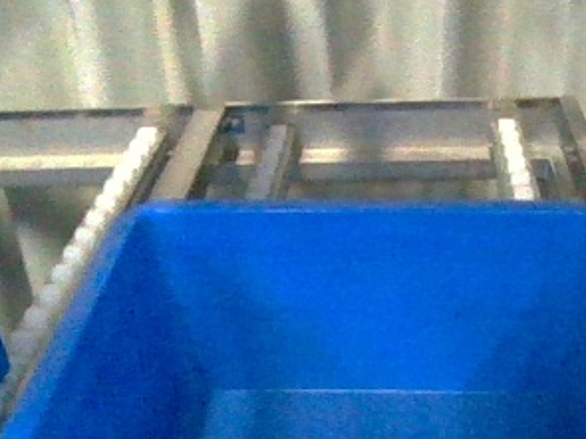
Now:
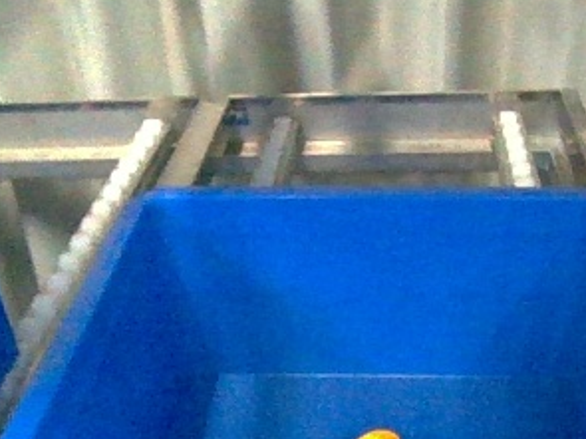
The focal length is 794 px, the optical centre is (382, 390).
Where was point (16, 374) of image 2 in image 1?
[7, 389]
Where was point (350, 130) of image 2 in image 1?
[347, 137]
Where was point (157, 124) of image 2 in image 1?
[153, 131]
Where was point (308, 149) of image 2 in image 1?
[305, 157]
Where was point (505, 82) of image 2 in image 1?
[504, 89]
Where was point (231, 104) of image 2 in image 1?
[227, 111]
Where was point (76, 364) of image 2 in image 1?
[64, 384]
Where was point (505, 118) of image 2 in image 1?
[504, 125]
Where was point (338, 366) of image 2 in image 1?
[334, 381]
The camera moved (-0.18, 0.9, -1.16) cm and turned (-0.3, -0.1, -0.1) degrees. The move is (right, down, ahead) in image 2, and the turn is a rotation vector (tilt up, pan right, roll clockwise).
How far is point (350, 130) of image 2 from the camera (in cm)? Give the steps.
Same point in image 1: (347, 137)
Lens distortion: small
Without the rotation = (347, 137) rotated by (0.3, 0.1, 0.1) degrees = (349, 132)
Shift in y = 132 - 130 = 2 px, too small to triangulate
Depth ≈ 111.6 cm
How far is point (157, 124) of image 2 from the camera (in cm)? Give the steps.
Same point in image 1: (153, 131)
Lens distortion: small
Without the rotation = (153, 131) rotated by (0.3, 0.1, 0.1) degrees = (155, 126)
Shift in x = 155 - 157 = -2 px, too small to triangulate
Depth ≈ 107.8 cm
